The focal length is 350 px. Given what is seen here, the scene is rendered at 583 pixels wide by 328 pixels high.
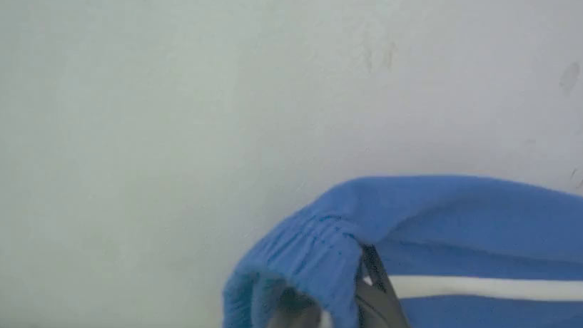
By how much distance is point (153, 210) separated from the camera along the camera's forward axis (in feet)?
0.709

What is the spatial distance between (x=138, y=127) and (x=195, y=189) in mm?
44

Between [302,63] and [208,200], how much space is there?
0.325 feet

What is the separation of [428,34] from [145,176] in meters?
0.156

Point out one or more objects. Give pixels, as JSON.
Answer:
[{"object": "garment", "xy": [503, 226]}]

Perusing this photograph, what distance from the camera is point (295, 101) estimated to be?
0.167 meters

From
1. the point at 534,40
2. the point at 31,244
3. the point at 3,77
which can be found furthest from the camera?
the point at 31,244

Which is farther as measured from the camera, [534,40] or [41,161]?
[41,161]

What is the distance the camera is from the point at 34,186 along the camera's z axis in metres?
0.207

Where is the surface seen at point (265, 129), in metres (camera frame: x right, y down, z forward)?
(-0.012, -0.016, 0.177)

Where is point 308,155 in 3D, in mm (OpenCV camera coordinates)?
(9, -5, 186)

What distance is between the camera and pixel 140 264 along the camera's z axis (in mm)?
251

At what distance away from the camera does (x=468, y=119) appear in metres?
0.167

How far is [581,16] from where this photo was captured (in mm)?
132

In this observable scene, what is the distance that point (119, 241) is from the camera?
0.772 feet

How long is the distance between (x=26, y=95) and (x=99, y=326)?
22.0 cm

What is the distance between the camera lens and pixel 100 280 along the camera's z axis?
0.265m

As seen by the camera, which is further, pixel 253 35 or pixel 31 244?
pixel 31 244
